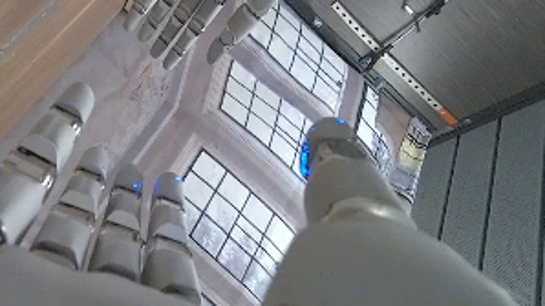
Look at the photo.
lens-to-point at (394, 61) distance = 2.46 m
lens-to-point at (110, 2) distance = 0.75 m
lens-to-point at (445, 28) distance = 2.28 m
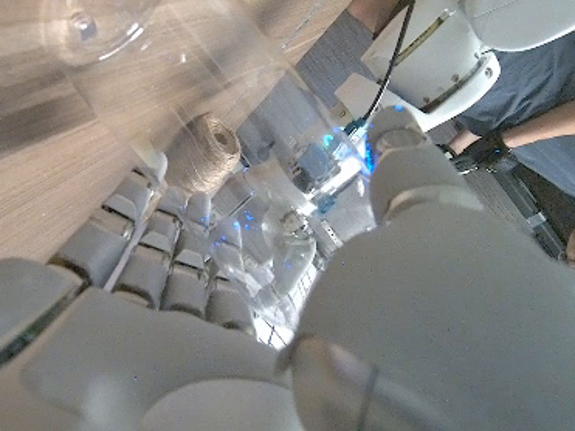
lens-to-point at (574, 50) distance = 1.24 m
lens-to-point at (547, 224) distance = 1.90 m
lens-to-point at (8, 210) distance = 0.19 m
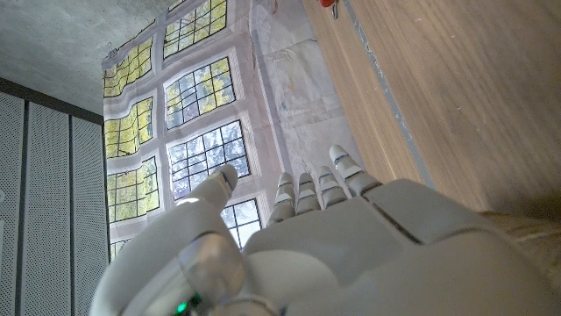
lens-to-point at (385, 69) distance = 0.26 m
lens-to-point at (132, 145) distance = 0.77 m
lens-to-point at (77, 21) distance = 0.91 m
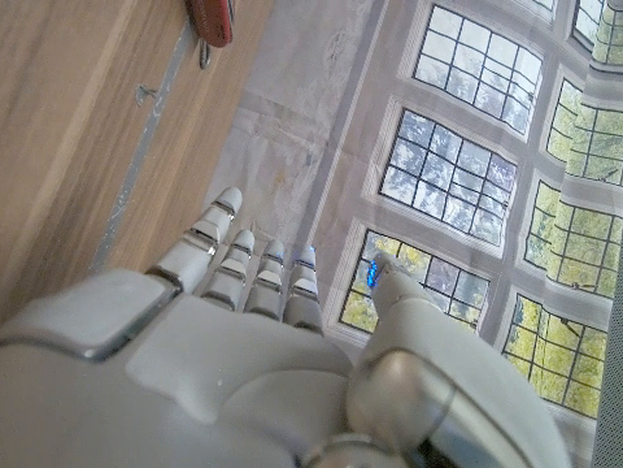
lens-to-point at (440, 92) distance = 0.61 m
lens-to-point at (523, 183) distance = 0.64 m
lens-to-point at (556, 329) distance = 0.66 m
